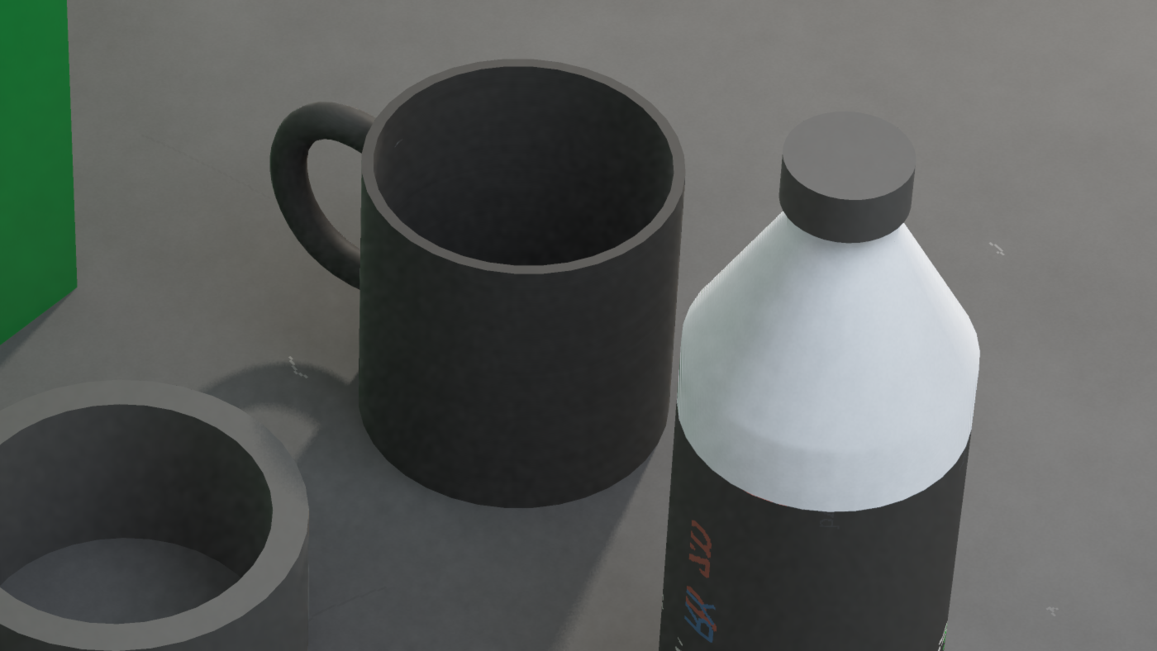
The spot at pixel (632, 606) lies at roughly 1.34 metres from the camera.
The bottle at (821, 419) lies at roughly 1.19 metres from the camera.
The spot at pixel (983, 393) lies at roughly 1.41 metres from the camera.
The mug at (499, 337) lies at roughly 1.33 metres from the camera.
